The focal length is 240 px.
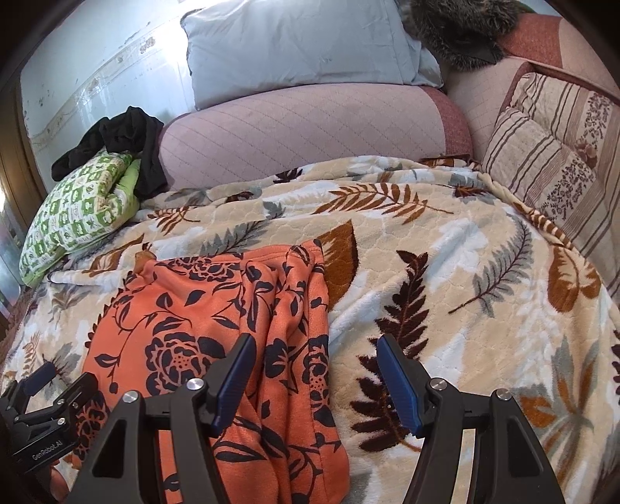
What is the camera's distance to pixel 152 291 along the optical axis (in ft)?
0.69

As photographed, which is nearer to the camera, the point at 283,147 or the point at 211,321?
the point at 211,321

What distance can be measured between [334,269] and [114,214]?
45.5cm

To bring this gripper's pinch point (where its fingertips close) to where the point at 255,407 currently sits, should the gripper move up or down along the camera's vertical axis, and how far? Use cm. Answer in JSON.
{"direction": "down", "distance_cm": 4.9}

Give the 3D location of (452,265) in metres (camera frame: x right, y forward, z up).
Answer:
(0.157, 0.239, 0.009)

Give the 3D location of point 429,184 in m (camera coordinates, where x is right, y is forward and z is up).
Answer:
(0.204, 0.365, 0.157)

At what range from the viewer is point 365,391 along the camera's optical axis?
0.544ft

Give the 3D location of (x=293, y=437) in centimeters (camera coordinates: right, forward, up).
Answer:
(-1.3, 11.9, -9.9)

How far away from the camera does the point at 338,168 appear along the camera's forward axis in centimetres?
40.4

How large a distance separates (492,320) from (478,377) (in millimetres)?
66

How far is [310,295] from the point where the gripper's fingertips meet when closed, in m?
0.08

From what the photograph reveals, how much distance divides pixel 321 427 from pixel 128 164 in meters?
0.69

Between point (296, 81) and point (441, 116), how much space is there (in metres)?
0.33

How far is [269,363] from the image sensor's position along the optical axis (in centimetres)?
14.4

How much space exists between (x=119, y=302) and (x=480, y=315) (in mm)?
370

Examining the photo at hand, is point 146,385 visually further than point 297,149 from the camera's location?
No

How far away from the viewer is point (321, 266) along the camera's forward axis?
240mm

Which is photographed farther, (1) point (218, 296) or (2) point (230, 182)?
(2) point (230, 182)

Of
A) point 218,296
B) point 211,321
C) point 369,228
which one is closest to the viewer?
point 211,321

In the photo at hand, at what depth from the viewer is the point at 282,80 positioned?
41.4 cm

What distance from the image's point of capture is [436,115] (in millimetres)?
374

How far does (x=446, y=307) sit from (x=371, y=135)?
1.156 feet

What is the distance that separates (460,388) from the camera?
146 mm

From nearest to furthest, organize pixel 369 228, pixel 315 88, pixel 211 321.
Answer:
pixel 211 321
pixel 369 228
pixel 315 88

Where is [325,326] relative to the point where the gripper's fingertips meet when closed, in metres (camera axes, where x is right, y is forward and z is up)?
(0.008, 0.056, -0.005)

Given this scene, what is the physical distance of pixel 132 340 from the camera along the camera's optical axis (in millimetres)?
151

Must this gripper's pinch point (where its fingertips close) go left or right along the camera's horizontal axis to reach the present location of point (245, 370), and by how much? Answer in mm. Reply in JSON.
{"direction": "left", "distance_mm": 32}
